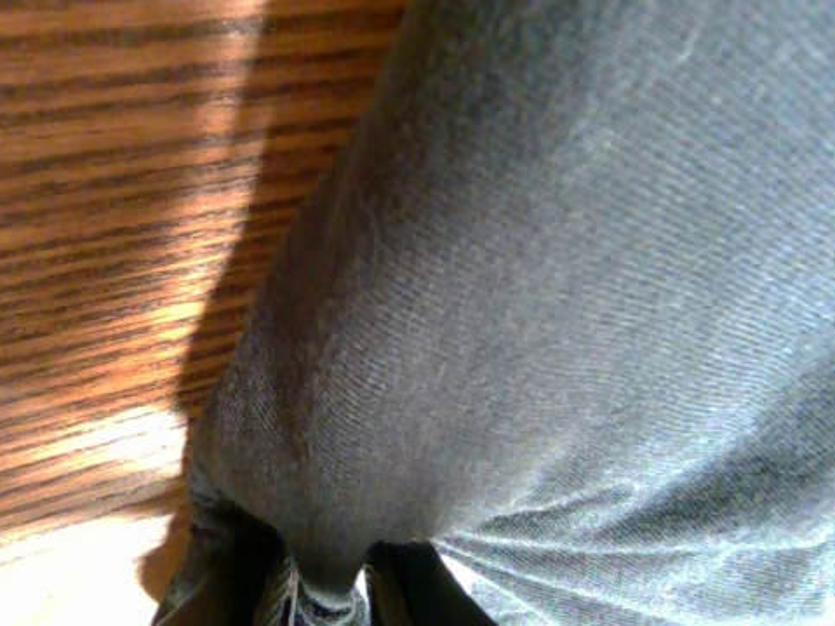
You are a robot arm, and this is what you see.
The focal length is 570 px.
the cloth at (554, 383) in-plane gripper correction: 3 cm to the right and 3 cm up
